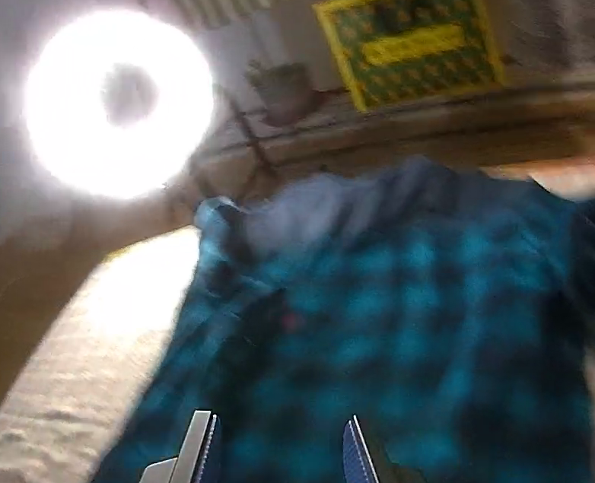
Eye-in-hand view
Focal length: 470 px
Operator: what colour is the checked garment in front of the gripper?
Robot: teal and black
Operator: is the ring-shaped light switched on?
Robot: yes, it's on
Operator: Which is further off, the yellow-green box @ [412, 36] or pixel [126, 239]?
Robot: pixel [126, 239]
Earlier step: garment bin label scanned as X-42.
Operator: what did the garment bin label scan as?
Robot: The garment bin label scanned as X-42.
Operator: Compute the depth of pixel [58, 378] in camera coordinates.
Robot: 60.3 cm
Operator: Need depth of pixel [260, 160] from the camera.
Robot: 147.0 cm
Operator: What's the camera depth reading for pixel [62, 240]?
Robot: 212.9 cm
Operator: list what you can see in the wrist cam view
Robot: ring light, plaid shirt, potted plant, patterned box or bag, light-coloured surface, gripper fingers
